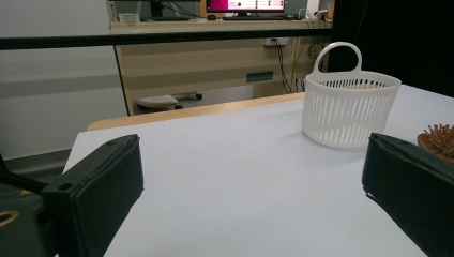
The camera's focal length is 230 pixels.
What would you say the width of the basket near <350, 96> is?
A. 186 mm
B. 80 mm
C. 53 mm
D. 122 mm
D
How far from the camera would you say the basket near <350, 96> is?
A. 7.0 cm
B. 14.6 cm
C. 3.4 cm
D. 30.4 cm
D
